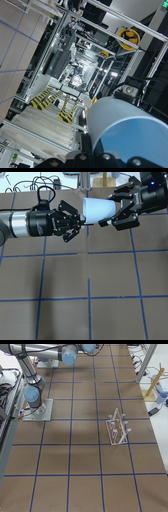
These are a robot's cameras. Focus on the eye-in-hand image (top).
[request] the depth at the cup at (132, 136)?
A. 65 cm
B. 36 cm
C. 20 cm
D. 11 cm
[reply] C. 20 cm
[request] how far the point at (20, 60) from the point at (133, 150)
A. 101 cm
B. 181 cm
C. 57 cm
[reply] A. 101 cm
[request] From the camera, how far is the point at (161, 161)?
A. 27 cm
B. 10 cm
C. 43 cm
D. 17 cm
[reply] B. 10 cm
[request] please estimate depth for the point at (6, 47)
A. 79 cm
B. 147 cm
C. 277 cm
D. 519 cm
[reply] A. 79 cm
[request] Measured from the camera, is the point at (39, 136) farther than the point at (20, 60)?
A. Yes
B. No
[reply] A. Yes
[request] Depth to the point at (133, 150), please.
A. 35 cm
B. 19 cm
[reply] B. 19 cm
